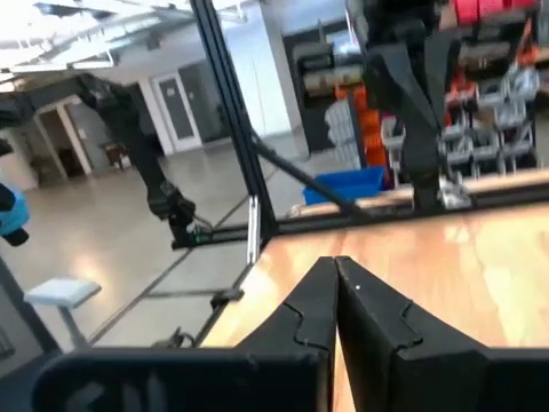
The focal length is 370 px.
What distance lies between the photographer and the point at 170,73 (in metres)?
5.048

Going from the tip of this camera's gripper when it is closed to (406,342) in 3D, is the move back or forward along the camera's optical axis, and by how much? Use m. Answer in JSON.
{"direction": "back", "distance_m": 0.051}

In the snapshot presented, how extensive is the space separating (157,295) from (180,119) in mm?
3216

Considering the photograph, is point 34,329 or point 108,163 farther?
point 108,163

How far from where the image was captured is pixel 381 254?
2.190 feet

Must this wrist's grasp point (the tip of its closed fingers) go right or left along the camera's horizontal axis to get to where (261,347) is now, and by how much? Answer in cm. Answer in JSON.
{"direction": "left", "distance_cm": 1.9}

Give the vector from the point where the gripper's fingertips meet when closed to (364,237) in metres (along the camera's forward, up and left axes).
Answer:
(0.642, -0.046, -0.169)

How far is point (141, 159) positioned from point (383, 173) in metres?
2.021

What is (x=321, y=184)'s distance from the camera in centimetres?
79.8

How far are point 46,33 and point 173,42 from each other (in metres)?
1.455

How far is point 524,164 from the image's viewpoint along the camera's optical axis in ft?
6.938

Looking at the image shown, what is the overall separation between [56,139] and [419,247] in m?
5.331

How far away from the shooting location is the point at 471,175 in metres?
2.228

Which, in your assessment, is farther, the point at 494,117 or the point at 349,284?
the point at 494,117

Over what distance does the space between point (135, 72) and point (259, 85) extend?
165.9 centimetres

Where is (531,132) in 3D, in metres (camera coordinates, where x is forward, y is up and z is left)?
(2.039, 0.429, -1.493)

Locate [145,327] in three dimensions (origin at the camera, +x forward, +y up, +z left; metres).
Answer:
(2.267, -0.736, 0.774)

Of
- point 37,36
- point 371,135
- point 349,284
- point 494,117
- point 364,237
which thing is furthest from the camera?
point 37,36

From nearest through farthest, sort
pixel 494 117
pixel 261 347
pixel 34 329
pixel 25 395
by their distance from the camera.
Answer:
pixel 261 347 < pixel 25 395 < pixel 34 329 < pixel 494 117

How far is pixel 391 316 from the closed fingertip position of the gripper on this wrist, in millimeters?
42

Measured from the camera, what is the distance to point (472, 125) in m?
2.170

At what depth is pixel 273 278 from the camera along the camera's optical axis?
0.700 m

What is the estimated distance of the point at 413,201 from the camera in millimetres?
771

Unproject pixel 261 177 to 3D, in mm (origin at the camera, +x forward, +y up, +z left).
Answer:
(837, 63, 28)

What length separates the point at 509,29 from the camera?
0.279m

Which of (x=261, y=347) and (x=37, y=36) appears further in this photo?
(x=37, y=36)

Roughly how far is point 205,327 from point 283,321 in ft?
1.917
